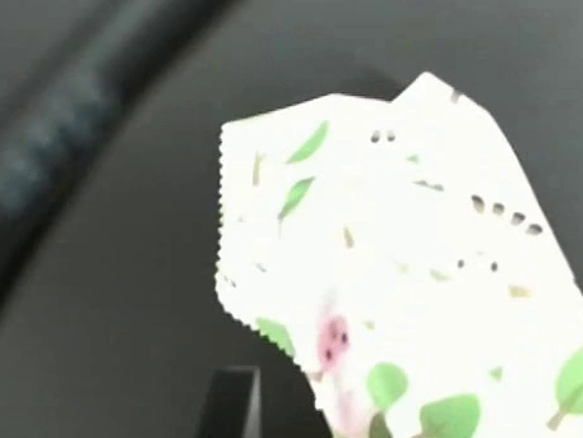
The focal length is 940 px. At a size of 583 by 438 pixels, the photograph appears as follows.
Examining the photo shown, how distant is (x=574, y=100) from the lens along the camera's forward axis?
10.21 inches

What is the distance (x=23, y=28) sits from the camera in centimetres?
26.5

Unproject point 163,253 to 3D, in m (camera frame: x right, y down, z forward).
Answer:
(-0.037, 0.010, 0.276)

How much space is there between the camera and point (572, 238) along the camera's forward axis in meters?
0.267

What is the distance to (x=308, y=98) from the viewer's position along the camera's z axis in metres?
0.264

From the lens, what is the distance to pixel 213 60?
0.864 ft

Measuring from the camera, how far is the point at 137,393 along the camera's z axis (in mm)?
287

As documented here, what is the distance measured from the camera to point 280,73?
0.864ft

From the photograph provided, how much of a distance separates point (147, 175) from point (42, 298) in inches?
1.97

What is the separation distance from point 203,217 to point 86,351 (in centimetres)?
5.6

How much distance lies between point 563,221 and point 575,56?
46mm

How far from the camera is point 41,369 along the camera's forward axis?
0.287 meters

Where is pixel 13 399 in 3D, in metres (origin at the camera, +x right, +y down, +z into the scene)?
(-0.086, 0.056, 0.290)
